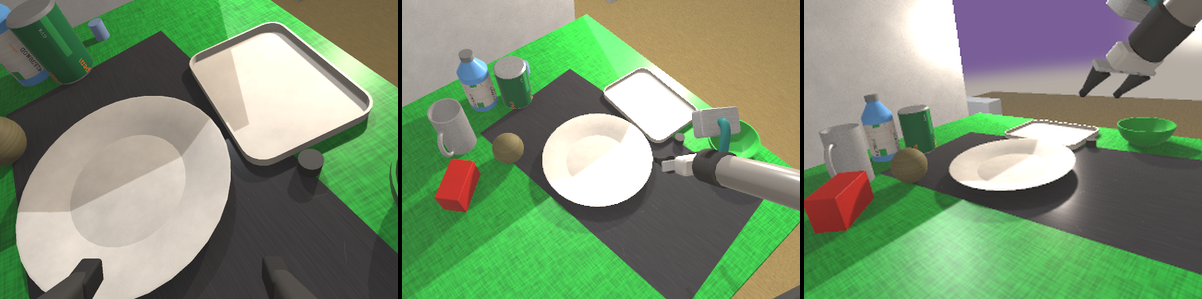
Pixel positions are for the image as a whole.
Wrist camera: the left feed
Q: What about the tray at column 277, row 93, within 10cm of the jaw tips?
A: Nope
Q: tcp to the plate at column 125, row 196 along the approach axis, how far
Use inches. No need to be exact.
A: Roughly 7in.
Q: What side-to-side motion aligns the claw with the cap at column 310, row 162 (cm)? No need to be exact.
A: Maybe 11cm to the right.
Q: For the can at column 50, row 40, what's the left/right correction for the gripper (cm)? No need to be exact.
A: Looks like 21cm to the left.
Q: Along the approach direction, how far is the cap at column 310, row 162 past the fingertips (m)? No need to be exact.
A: Still 0.15m.
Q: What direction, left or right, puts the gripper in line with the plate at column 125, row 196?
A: From what I can see, left.
